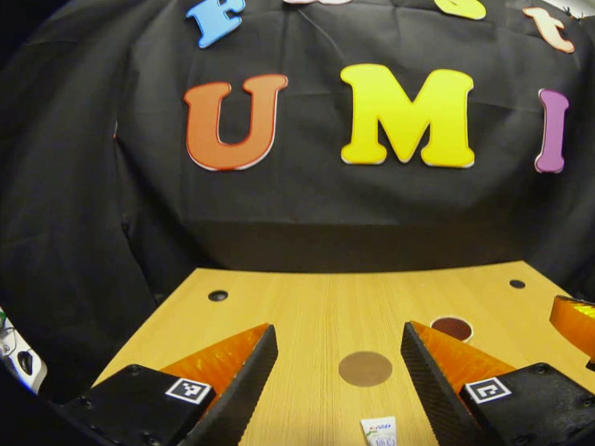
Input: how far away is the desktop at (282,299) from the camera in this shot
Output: 52.8 centimeters
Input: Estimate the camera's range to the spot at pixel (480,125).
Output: 47.9 centimeters
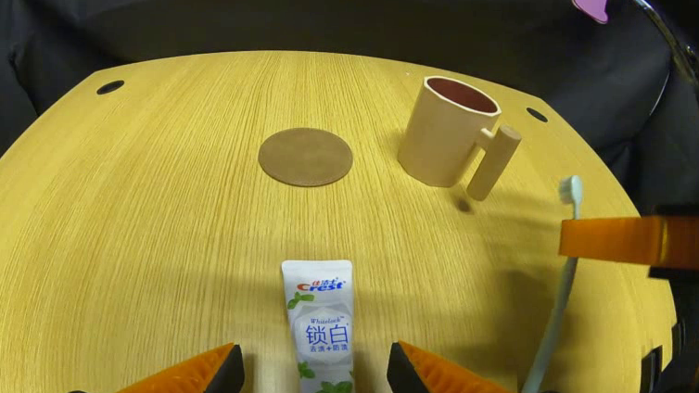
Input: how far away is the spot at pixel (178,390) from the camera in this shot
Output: 7.3 centimeters
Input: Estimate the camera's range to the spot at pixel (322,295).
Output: 14.9 centimeters
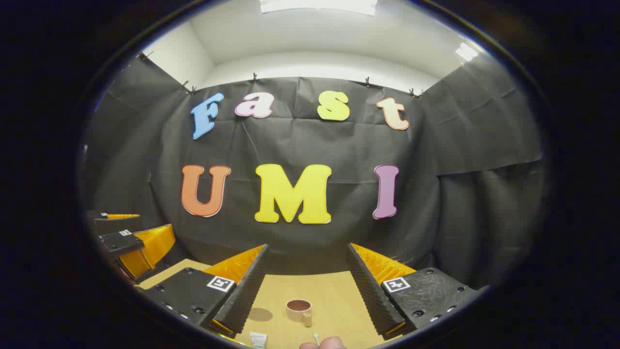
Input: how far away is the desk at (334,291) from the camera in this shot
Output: 57.9 centimeters
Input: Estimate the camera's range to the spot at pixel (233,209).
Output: 70.4 centimeters
